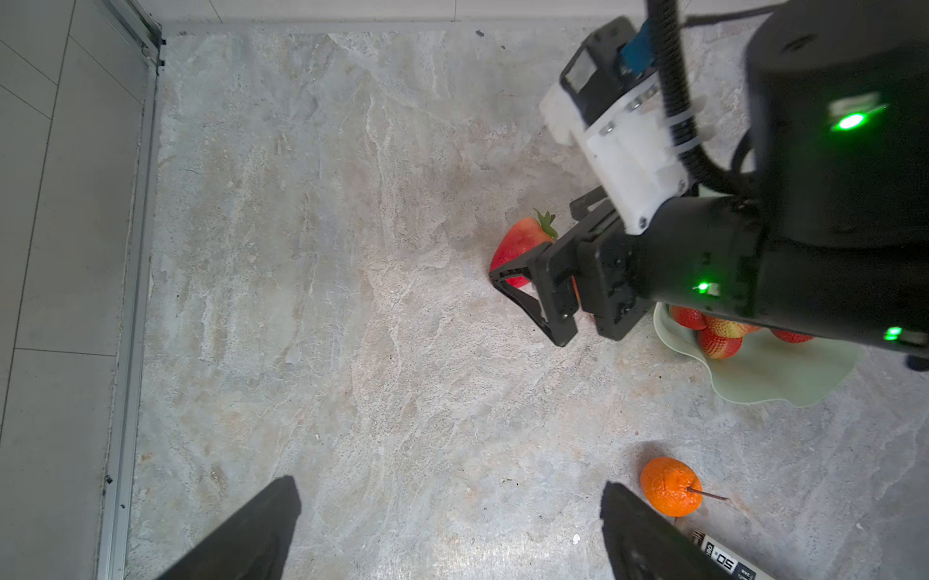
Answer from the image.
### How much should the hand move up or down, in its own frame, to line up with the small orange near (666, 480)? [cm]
down 20.3 cm

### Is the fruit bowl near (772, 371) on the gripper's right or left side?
right

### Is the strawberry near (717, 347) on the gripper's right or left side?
right

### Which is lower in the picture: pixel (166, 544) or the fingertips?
pixel (166, 544)

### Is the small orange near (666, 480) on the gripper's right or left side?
right

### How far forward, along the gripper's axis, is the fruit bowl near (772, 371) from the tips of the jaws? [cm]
about 21.3 cm

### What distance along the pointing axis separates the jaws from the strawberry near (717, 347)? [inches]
about 8.8 in

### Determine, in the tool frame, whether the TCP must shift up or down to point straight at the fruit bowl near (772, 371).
down

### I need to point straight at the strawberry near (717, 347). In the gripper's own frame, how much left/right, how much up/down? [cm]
right 28.0 cm, then down 11.6 cm

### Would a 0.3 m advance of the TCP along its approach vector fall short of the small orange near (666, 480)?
no

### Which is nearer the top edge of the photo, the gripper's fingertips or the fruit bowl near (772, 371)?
the fruit bowl near (772, 371)

